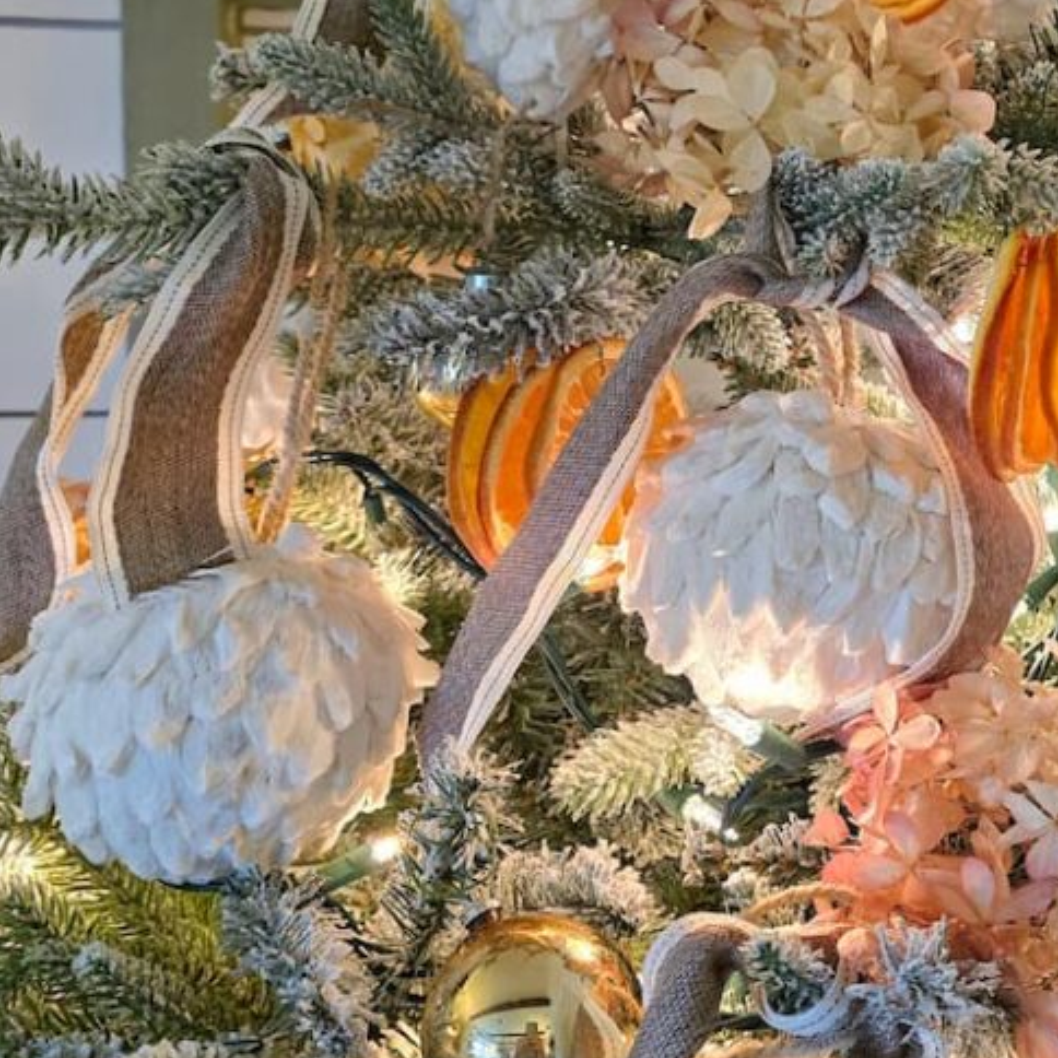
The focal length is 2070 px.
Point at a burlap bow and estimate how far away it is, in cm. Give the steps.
Position in the image: (624, 444)
Edges: (475, 595), (962, 398)
Size in the image = sqrt((962 - 475)^2 + (595 - 398)^2) = 525 px
Real size ≈ 13.3 cm
Depth = focal length * real size / size in the image = 2070 * 13.3 / 525 = 52.4 cm
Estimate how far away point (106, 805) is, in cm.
50.0
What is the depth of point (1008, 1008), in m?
0.484
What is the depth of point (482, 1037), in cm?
48.6
